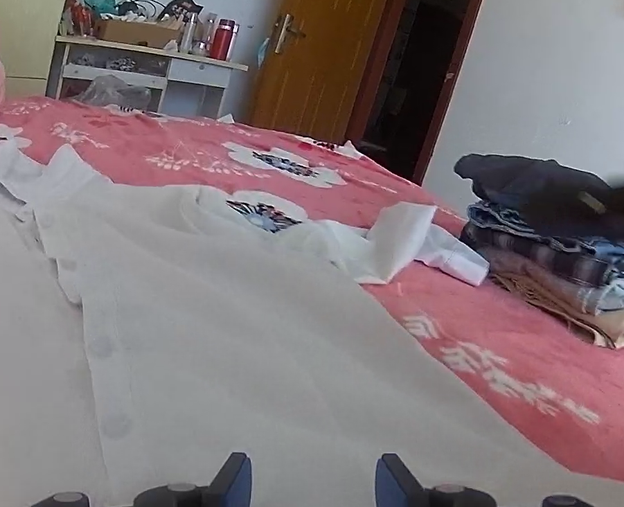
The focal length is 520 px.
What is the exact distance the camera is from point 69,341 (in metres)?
0.250

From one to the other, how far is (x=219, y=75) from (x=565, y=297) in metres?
1.993

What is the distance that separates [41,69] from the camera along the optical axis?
1821 mm

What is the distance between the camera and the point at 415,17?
117.08 inches

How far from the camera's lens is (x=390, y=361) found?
1.025 ft

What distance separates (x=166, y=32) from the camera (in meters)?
2.028

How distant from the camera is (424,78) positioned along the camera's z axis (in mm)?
3068

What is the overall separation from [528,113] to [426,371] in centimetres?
177.3

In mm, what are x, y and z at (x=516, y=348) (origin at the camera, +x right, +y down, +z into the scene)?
(181, 78, 426)

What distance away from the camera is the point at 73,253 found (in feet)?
1.169

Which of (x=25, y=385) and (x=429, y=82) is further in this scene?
(x=429, y=82)

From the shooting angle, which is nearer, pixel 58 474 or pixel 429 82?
pixel 58 474

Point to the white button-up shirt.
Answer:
(198, 356)

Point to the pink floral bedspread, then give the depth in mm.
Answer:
(551, 356), 433 mm

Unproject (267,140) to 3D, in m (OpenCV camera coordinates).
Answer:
(-0.104, -0.273, 1.216)

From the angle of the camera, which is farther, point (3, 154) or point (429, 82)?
point (429, 82)

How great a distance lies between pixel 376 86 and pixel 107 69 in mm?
1542

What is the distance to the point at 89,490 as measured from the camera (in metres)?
0.163
